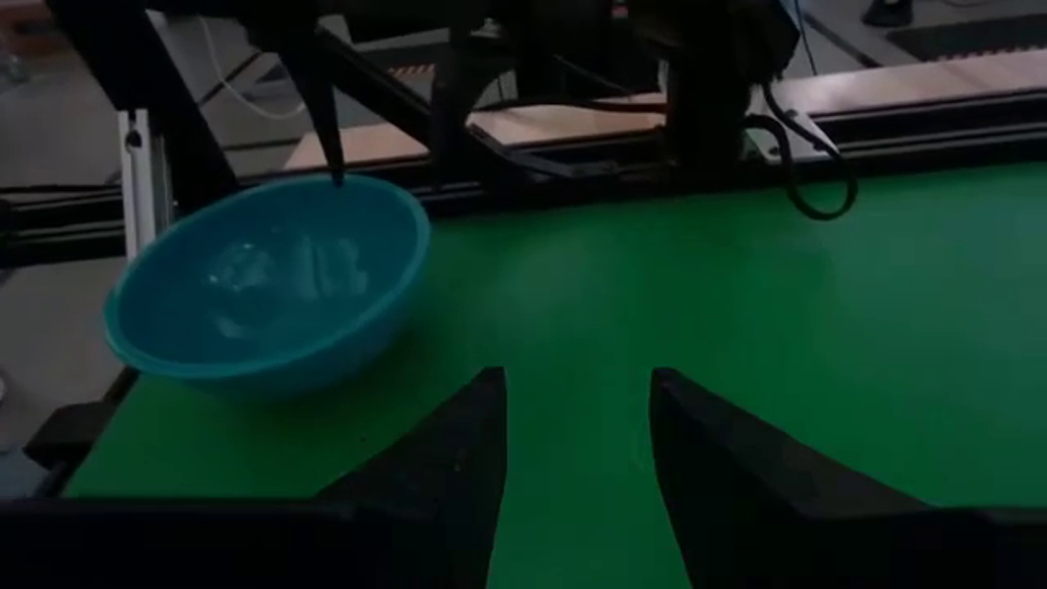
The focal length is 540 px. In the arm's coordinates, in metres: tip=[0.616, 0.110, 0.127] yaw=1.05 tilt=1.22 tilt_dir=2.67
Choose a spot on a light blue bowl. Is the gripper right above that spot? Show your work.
Light blue bowl: at (256, 305)
Going straight down, the gripper lands: below the picture
Offset right in the picture ≈ -0.177 m
Offset up in the picture ≈ 0.151 m
Picture right, in the arm's axes = (cos(yaw), sin(yaw)) = (cos(1.05), sin(1.05)) = (0.498, 0.867)
Picture up, in the arm's axes = (-sin(yaw), cos(yaw)) = (-0.867, 0.498)
Move = offset right * picture right + offset up * picture up = -0.177 * (0.498, 0.867) + 0.151 * (-0.867, 0.498) = (-0.219, -0.078) m
Target = tip + move = (0.616, 0.110) + (-0.219, -0.078) = (0.397, 0.032) m
Distance to move = sqrt((-0.219)^2 + (-0.078)^2) = 0.232 m
Lined up (within 0.02 m)? 0.232 >= 0.02, so no
